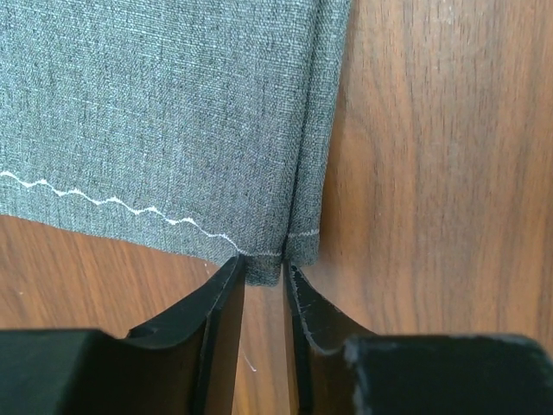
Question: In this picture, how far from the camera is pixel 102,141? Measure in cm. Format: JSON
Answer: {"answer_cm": 16.0}

